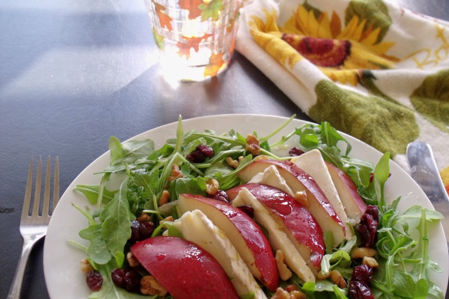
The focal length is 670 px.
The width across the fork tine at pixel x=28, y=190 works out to 0.4 centimetres.
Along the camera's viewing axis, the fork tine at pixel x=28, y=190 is 47.0 centimetres out.
